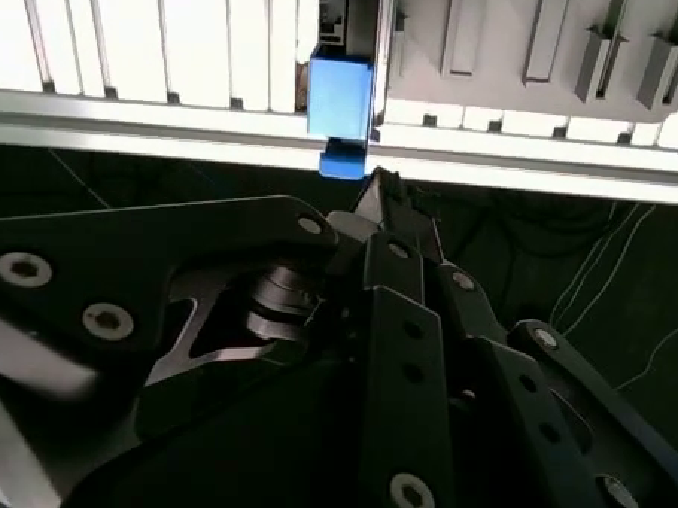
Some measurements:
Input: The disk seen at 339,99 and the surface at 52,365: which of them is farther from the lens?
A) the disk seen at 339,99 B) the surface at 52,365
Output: A
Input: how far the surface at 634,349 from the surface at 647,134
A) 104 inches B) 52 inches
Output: B
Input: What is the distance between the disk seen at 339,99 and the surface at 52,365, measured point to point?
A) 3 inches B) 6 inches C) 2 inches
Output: B
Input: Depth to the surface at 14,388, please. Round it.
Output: 3 inches.
